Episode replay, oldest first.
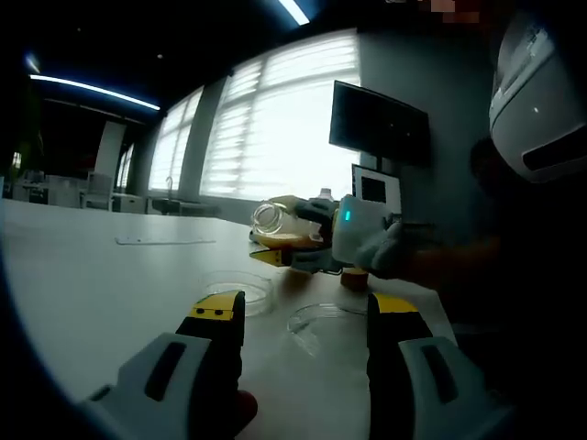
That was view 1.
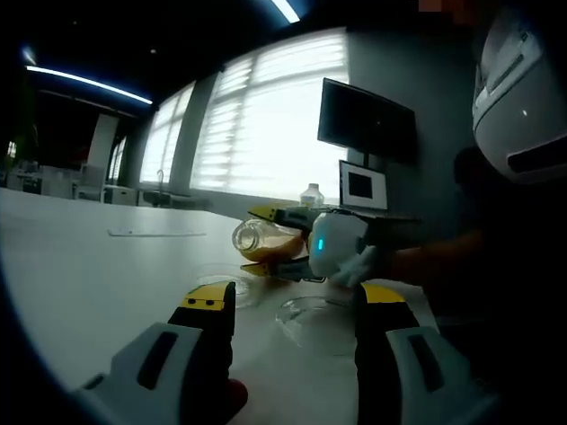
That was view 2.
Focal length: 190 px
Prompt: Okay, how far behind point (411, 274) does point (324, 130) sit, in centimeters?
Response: 60.1 cm

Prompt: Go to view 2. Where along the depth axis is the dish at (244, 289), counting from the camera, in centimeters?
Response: 25.1 cm

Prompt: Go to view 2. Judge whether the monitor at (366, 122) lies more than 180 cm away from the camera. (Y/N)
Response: N

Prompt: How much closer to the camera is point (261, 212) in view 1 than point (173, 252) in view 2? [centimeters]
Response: 6.8 cm

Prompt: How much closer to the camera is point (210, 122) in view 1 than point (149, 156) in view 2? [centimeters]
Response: 87.4 cm

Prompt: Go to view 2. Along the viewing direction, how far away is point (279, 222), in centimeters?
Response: 28.3 cm

